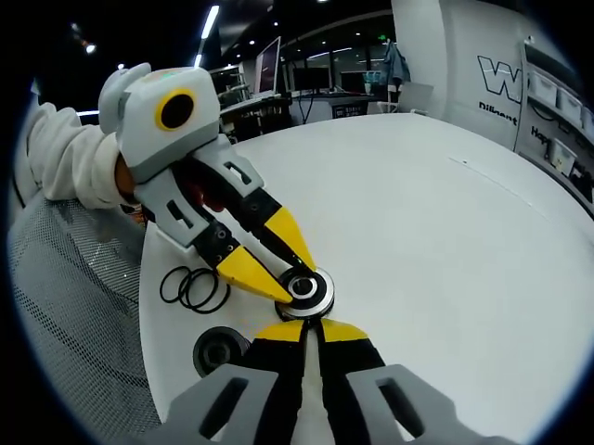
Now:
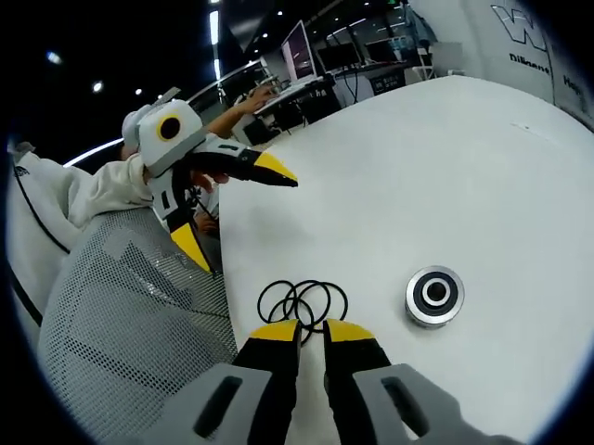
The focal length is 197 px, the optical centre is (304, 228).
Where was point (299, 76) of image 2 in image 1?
[261, 89]
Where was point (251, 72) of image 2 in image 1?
[225, 76]
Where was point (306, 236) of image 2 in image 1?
hidden
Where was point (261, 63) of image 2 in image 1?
[238, 69]
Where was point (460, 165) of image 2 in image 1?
[374, 186]
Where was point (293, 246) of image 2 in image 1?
hidden
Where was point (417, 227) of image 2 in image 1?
[308, 235]
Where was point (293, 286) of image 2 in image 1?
[190, 273]
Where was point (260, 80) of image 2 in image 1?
[231, 85]
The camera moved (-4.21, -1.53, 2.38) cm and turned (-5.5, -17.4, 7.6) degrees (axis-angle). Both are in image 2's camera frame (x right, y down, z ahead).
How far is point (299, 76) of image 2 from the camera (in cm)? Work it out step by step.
Match in image 1: (261, 89)
Lens distortion: too large to triangulate
Estimated depth ≈ 62.7 cm
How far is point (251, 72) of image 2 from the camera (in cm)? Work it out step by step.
Match in image 1: (225, 76)
Lens distortion: too large to triangulate
Estimated depth ≈ 333.2 cm
